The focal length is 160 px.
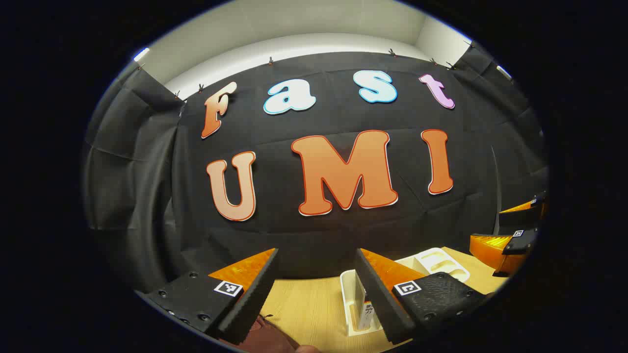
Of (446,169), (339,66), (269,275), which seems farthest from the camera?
(339,66)

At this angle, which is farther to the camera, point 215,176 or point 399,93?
point 215,176

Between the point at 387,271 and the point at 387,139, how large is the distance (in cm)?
52.4

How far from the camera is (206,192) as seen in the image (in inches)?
25.16

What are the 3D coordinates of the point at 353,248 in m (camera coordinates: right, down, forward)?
(0.159, 0.312, 0.561)

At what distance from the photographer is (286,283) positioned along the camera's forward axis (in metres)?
0.60

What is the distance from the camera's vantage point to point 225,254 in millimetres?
626

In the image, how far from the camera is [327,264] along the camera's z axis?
0.58 m

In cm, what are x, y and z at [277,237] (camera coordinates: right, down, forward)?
(-14.2, 26.1, 58.1)

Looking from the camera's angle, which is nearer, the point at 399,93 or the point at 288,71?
the point at 399,93

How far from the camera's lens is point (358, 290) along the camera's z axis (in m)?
0.35

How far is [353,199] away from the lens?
0.54 meters

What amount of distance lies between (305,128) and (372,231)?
52.5cm

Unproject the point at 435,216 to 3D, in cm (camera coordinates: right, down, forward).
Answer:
(49.0, 16.5, 47.4)

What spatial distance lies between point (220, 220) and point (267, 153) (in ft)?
1.41

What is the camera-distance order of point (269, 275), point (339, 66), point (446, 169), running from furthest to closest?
1. point (339, 66)
2. point (446, 169)
3. point (269, 275)

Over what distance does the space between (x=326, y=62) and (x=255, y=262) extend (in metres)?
0.92

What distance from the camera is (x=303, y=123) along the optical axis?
1.920ft

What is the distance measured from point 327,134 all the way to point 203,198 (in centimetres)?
67.6

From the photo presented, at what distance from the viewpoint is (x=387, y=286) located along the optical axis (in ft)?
0.21

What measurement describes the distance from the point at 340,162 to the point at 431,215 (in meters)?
0.45

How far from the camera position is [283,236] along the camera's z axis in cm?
57.8

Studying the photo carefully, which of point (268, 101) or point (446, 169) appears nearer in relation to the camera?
point (446, 169)
